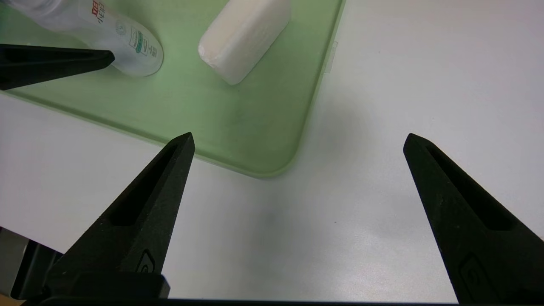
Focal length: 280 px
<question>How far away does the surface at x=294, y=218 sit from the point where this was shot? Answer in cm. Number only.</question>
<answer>25.0</answer>
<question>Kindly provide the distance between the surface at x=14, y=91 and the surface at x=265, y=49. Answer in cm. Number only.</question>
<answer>29.5</answer>
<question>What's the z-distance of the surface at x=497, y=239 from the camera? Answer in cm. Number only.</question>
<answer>6.8</answer>
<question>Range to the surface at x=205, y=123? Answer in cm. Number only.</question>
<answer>26.9</answer>
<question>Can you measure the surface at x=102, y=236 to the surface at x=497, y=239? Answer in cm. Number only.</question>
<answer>9.9</answer>
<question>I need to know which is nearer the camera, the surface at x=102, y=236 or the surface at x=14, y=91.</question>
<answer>surface at x=102, y=236</answer>
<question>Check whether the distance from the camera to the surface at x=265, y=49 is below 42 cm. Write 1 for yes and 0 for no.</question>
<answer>1</answer>
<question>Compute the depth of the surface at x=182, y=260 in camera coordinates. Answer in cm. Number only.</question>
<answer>26.6</answer>
